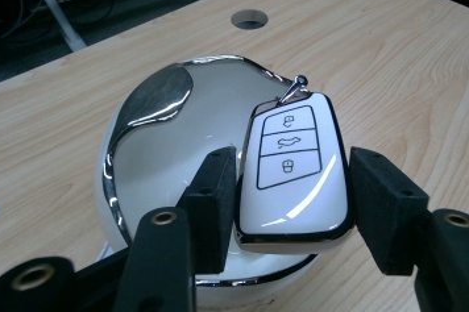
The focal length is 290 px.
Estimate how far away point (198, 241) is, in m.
0.076
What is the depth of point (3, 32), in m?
1.414
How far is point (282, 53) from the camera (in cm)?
34.0
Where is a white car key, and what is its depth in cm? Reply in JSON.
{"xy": [294, 216], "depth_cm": 9.2}
